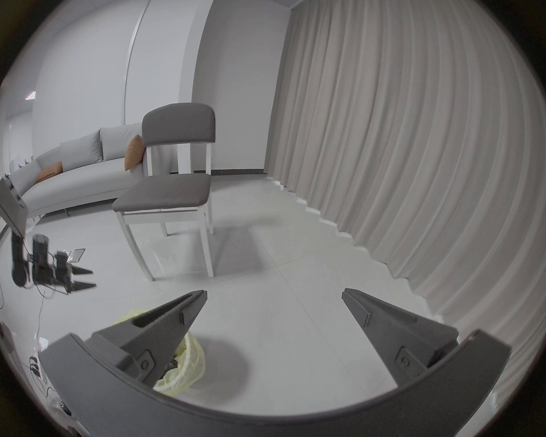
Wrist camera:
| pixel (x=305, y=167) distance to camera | 1.525 metres |
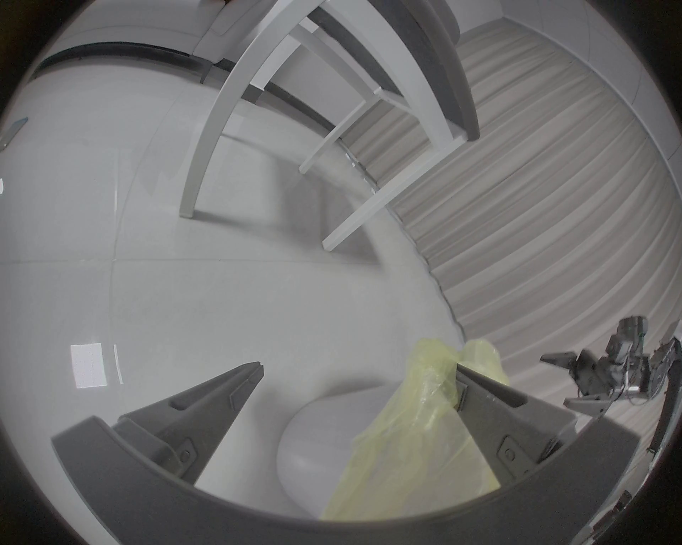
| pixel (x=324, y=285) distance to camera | 0.416 metres |
